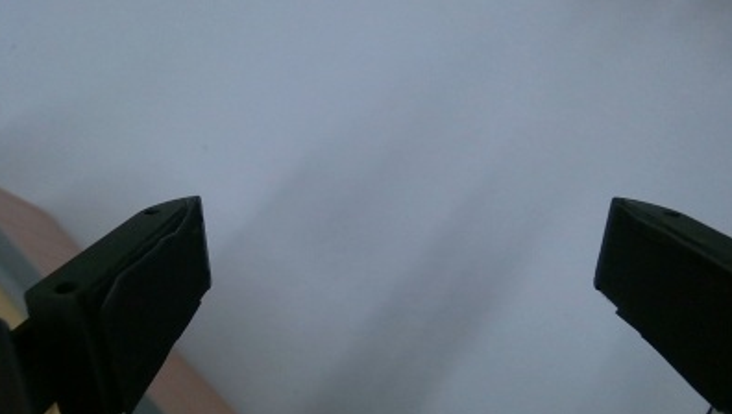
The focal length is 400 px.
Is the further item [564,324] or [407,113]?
[407,113]

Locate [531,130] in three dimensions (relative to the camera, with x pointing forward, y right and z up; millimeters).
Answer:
(220, 92, 43)

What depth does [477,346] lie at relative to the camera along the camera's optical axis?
186mm

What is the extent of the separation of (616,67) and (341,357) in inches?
8.82

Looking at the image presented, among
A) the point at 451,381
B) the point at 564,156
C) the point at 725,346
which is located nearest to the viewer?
the point at 725,346

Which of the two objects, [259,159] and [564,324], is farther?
[259,159]

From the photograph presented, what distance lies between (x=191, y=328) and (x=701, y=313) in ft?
0.658

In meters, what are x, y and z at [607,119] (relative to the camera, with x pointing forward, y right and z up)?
(0.219, 0.134, 0.049)

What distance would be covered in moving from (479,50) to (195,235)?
0.214 m

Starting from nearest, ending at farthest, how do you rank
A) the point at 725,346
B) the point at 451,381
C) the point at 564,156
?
the point at 725,346 < the point at 451,381 < the point at 564,156

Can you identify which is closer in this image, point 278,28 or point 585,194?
point 585,194

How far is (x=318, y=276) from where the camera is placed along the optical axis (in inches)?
8.02

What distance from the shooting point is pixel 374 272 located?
0.662ft

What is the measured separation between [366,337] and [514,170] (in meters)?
0.115

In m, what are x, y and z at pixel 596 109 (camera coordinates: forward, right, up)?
(0.221, 0.129, 0.055)

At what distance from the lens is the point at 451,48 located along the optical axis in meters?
0.243

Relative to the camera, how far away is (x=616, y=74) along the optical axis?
0.228 m

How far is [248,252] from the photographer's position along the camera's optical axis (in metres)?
0.211

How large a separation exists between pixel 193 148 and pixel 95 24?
131 mm

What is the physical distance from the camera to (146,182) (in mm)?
228

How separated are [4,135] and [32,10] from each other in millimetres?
103

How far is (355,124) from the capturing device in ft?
0.758

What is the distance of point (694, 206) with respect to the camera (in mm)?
199
